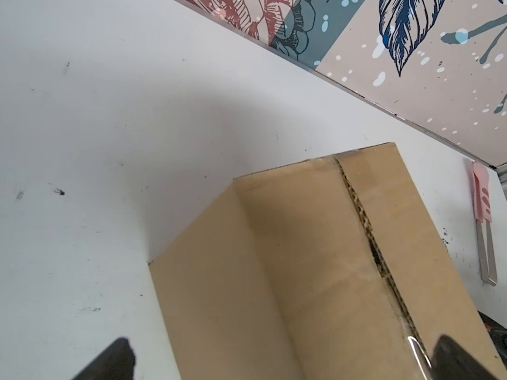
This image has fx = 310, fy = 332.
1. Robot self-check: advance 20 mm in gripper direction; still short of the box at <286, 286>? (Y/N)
Y
